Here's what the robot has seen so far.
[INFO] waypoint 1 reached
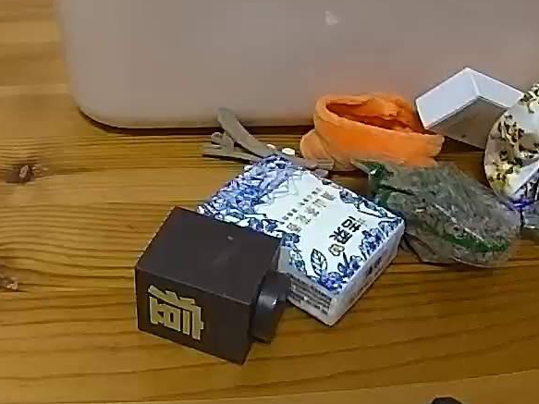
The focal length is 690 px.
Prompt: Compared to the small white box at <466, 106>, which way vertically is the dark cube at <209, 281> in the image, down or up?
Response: Down

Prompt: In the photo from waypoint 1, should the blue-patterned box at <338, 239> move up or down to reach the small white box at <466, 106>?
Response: Up

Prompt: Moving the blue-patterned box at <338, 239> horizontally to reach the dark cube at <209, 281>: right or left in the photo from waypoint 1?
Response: Left

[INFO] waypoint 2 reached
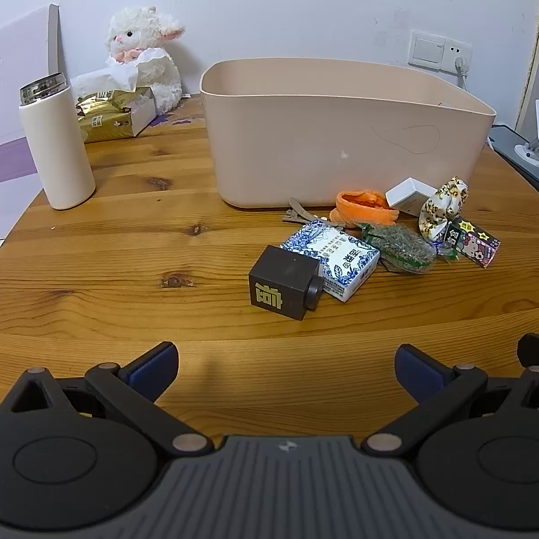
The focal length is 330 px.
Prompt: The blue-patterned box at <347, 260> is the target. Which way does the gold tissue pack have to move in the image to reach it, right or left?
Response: Right

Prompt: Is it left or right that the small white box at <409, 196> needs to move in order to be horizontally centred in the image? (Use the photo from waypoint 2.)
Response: Left

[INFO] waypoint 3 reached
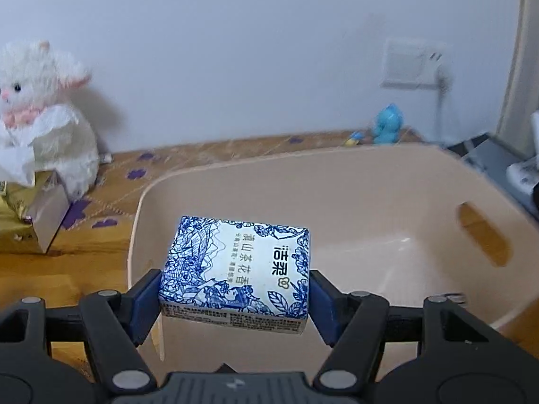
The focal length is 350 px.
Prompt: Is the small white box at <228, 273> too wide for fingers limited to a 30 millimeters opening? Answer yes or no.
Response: Yes

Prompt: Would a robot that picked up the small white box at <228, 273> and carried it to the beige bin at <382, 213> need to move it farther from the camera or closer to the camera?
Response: Farther

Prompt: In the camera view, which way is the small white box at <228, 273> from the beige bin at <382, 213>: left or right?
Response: Left

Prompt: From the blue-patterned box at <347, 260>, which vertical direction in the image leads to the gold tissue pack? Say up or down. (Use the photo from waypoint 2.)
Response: Up

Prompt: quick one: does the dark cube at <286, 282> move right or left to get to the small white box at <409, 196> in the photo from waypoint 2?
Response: Right

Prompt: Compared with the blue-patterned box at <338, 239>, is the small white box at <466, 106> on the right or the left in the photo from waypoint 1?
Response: Right

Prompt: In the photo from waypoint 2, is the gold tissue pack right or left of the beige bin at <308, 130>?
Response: Left

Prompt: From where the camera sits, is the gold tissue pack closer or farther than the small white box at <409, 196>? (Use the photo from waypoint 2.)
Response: Farther

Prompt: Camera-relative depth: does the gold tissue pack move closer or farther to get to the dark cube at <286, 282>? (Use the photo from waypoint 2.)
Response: Closer

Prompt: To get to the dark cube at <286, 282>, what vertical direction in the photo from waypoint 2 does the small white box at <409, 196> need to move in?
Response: Down

